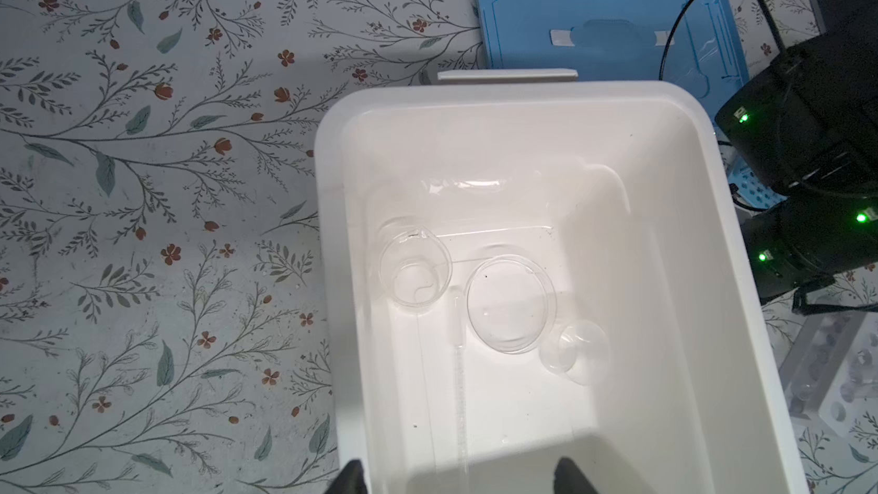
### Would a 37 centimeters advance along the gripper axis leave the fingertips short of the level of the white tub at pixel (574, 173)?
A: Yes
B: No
B

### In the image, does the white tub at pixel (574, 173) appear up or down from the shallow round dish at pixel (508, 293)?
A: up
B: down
A

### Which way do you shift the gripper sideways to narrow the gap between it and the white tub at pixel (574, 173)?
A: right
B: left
A

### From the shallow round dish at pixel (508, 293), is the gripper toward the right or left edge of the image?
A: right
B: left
B

